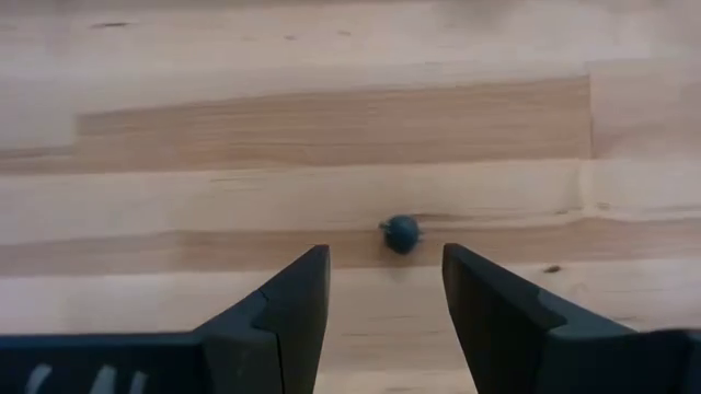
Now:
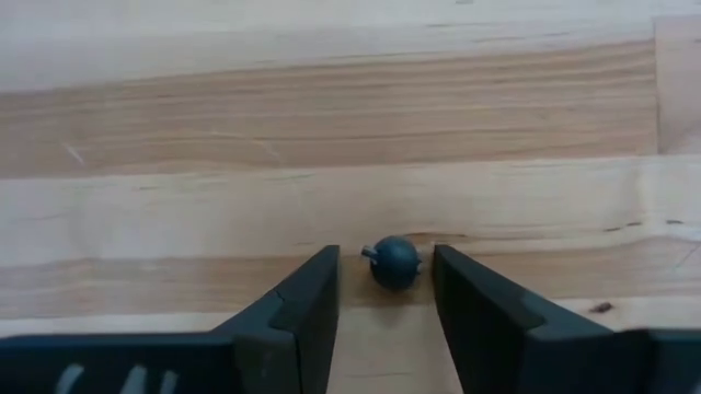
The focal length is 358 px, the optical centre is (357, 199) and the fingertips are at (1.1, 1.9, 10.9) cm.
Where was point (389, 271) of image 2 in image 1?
[399, 239]
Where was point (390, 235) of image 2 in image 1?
[399, 214]
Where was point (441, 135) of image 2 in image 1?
[433, 143]
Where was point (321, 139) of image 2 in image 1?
[345, 145]
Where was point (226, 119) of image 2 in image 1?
[277, 130]
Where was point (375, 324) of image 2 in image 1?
[385, 279]
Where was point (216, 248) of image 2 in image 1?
[269, 224]
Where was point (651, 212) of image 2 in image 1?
[588, 200]
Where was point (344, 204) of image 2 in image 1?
[364, 192]
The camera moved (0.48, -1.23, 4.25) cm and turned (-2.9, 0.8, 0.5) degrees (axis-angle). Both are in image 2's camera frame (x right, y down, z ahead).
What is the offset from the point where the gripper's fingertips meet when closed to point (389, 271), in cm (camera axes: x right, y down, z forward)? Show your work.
Same point in image 1: (399, 239)
Lens distortion: small
Without the rotation = (399, 239) rotated by (2.9, -0.8, -0.5) degrees = (394, 220)
Parallax in y = 220 - 271 = -51 px
Pixels from centre = 220 - 199 = 21 px
Depth = (focal length * move down - pixels from centre * move ahead) / parallax = (358 * (-1.23) - 21 * 4.25) / (-51) = (-440.34 - 89.25) / (-51) = -529.59 / (-51) = 10.4 cm
Right of the camera = (x - centre x) * depth / focal length = (389 - 357) * 10.4 / 358 = 0.9 cm
Down from the camera = (y - centre y) * depth / focal length = (271 - 199) * 10.4 / 358 = 2.1 cm
Offset = (right, down, depth) - fingertips = (0.9, 2.1, 10.4) - (1.1, 1.9, 10.9) = (-0.2, 0.2, -0.5) cm
Between the fingers? yes
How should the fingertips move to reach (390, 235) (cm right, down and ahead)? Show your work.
Same point in image 1: (399, 214)
Lens distortion: small
Without the rotation = (399, 214) rotated by (2.9, -0.8, -0.5) degrees = (394, 196)
Parallax in y = 196 - 235 = -39 px
Pixels from centre = 196 - 199 = -3 px
Depth = (focal length * move down - pixels from centre * move ahead) / parallax = (358 * (-1.23) - (-3) * 4.25) / (-39) = (-440.34 - (-12.75)) / (-39) = -427.59 / (-39) = 11.0 cm
Right of the camera = (x - centre x) * depth / focal length = (390 - 357) * 11.0 / 358 = 1.0 cm
Down from the camera = (y - centre y) * depth / focal length = (235 - 199) * 11.0 / 358 = 1.1 cm
Offset = (right, down, depth) - fingertips = (1.0, 1.1, 11.0) - (1.1, 1.9, 10.9) = (-0.1, -0.8, 0.1) cm
Between the fingers? yes
